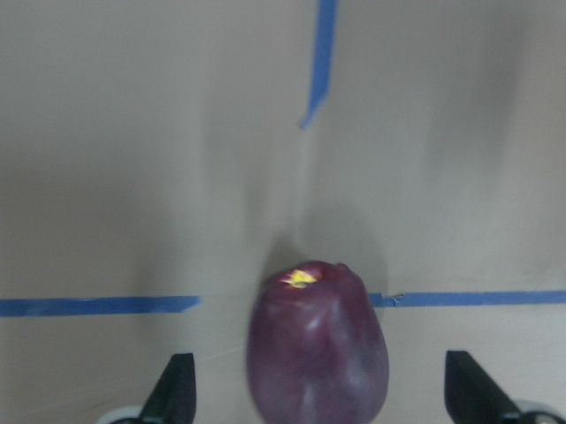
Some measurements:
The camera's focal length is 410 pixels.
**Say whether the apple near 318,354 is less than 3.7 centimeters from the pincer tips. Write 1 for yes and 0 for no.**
1

